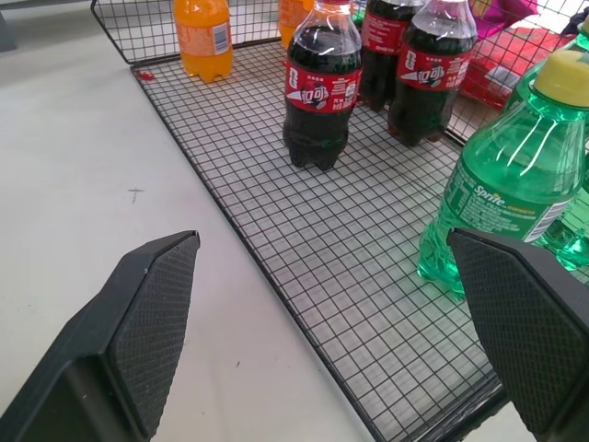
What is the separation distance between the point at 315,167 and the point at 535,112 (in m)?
0.20

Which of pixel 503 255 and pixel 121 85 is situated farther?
pixel 121 85

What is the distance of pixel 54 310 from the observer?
23.5 centimetres

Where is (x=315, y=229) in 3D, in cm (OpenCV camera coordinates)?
(2.1, 0.8, 29.9)

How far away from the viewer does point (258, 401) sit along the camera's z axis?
0.21 m

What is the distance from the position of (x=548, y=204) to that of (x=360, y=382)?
0.14 metres

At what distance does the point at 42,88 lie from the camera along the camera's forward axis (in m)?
0.41

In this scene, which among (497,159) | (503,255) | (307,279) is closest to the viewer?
(503,255)

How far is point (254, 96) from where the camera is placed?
43.0cm

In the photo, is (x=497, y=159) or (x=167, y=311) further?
(x=497, y=159)

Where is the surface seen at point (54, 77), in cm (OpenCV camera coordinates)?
(-28.0, -17.0, 42.8)

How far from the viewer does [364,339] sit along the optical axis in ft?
0.79

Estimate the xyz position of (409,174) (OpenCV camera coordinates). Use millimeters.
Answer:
(117, -45, 356)

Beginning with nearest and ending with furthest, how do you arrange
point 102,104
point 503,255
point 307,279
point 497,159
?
point 503,255, point 497,159, point 307,279, point 102,104

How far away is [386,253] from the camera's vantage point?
0.29 m

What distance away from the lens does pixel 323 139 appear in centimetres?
31.5

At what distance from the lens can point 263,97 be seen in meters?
0.43

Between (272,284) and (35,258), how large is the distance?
0.17m

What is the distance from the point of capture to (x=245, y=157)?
13.88 inches

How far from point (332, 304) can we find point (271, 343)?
5.1 cm

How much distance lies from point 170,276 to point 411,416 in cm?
19.2

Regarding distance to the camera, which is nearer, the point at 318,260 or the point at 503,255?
the point at 503,255

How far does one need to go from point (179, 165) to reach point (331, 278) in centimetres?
17.8
